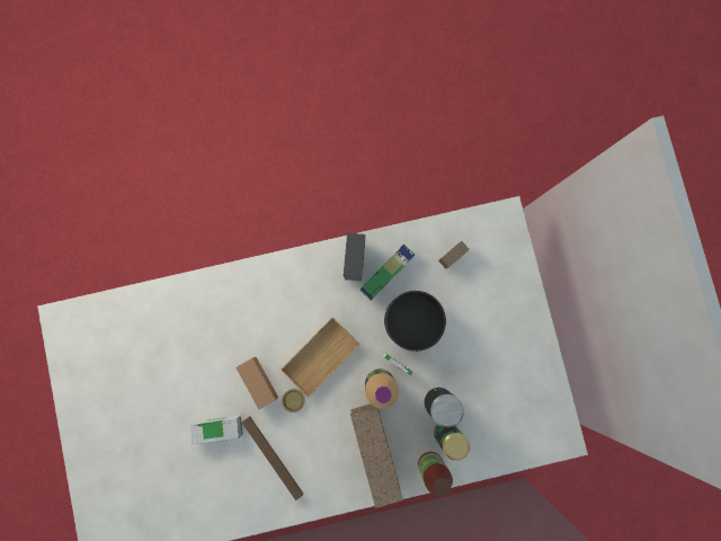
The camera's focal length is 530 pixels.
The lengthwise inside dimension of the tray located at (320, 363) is 15.6 cm.
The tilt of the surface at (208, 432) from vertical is 90 deg.
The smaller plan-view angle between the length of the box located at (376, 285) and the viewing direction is 45 deg.
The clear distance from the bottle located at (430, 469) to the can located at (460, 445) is 2.1 cm.
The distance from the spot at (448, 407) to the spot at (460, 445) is 7.5 cm.
